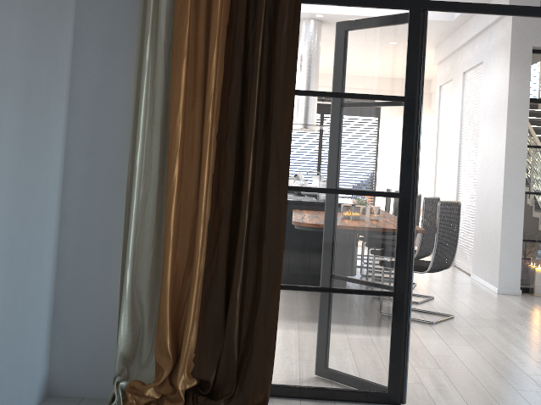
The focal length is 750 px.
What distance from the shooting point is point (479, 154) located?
921 centimetres

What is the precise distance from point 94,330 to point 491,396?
2215 mm

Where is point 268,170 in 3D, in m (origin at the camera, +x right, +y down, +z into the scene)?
(-0.01, -0.15, 3.63)

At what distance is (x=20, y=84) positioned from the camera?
313 centimetres

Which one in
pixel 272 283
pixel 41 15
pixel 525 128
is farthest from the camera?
pixel 525 128

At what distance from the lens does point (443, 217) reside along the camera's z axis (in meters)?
6.31

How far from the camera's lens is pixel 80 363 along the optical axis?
386 cm

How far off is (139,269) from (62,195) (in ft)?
1.81

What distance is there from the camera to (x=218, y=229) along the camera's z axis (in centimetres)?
370

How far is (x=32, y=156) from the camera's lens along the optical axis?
3352 millimetres

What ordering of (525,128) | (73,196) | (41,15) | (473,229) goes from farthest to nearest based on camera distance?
(473,229) → (525,128) → (73,196) → (41,15)

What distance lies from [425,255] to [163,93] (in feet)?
14.6

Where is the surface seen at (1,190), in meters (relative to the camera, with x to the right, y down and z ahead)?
(-1.07, -0.05, 3.03)

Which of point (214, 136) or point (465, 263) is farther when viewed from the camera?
point (465, 263)

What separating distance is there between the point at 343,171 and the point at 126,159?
3.70 ft

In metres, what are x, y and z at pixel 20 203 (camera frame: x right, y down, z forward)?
(-1.07, 0.00, 3.26)

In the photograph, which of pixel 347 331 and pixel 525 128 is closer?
pixel 347 331

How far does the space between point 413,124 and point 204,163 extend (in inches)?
45.0

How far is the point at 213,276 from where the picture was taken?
12.2ft

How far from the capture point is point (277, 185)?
11.8ft

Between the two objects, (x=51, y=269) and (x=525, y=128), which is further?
(x=525, y=128)

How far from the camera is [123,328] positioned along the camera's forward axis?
3.70m

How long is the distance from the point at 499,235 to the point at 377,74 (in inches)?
188
